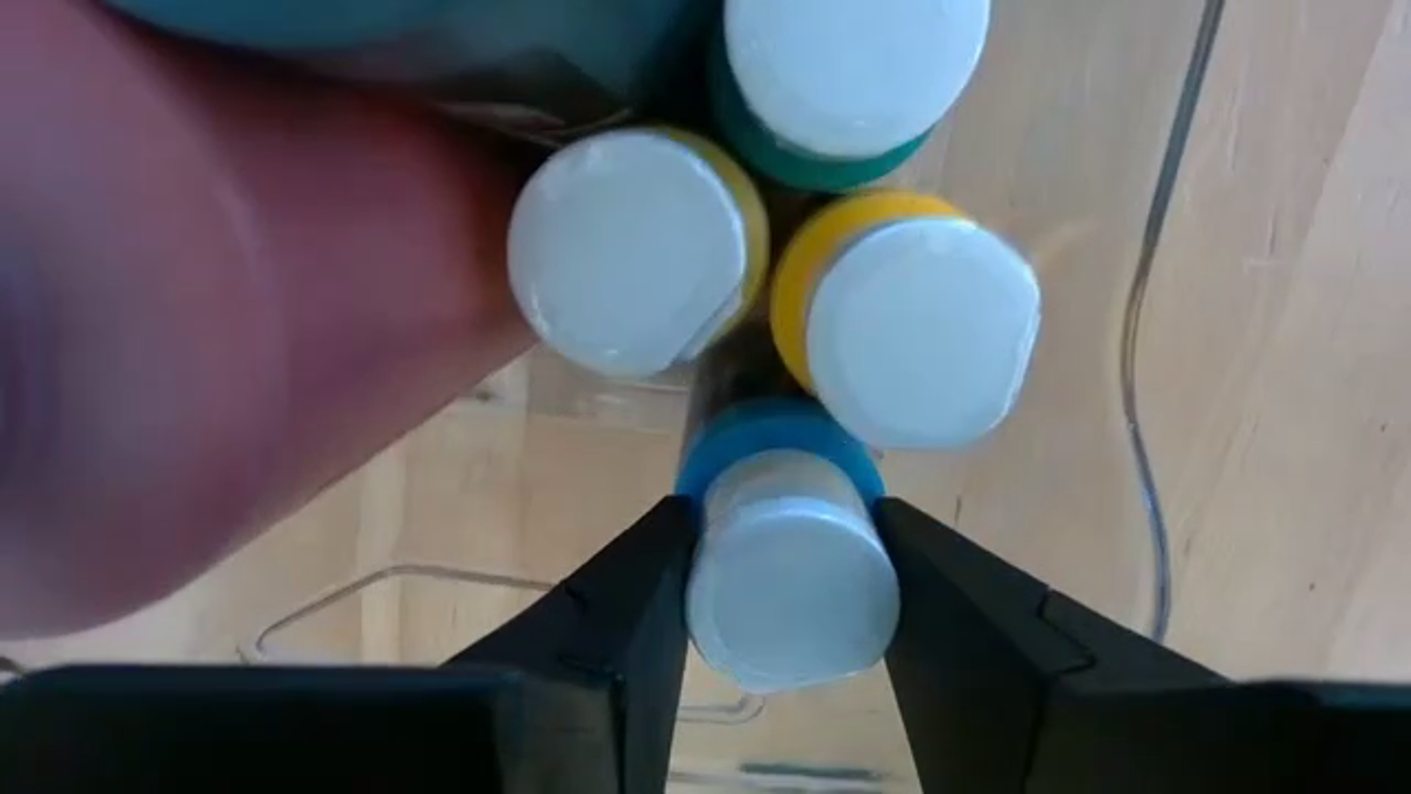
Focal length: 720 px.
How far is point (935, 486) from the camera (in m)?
0.194
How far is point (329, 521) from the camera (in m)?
0.203
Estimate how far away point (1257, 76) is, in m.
0.163
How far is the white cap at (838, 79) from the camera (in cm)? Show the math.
True size ≈ 2.3 cm
Endpoints: (737, 79), (966, 79)
Size in the image = 966 − 737 = 229 px
Depth = focal length × true size ÷ size in the image = 720 × 2.3 ÷ 229 = 7.2 cm
